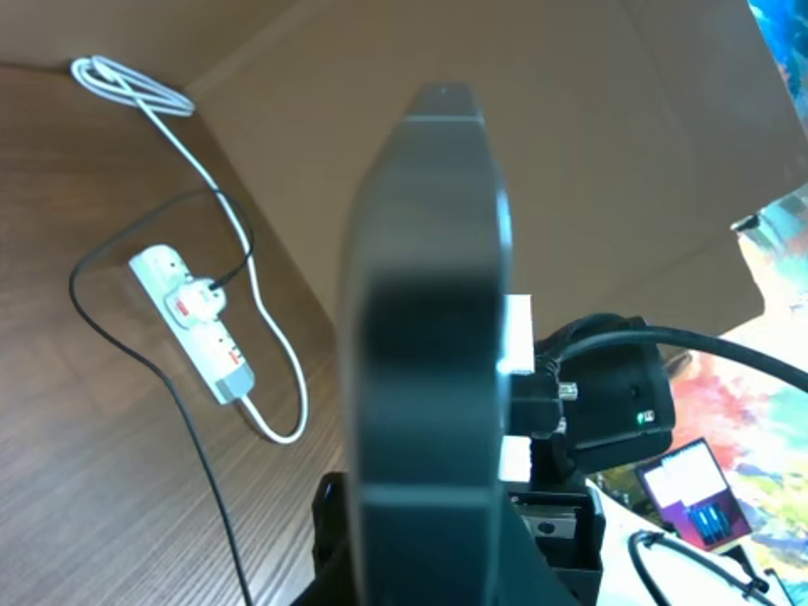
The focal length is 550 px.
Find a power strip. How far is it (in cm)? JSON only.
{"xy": [187, 303], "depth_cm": 62.0}
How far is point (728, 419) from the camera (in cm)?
232.4
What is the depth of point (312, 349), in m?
0.871
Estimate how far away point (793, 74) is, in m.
1.909
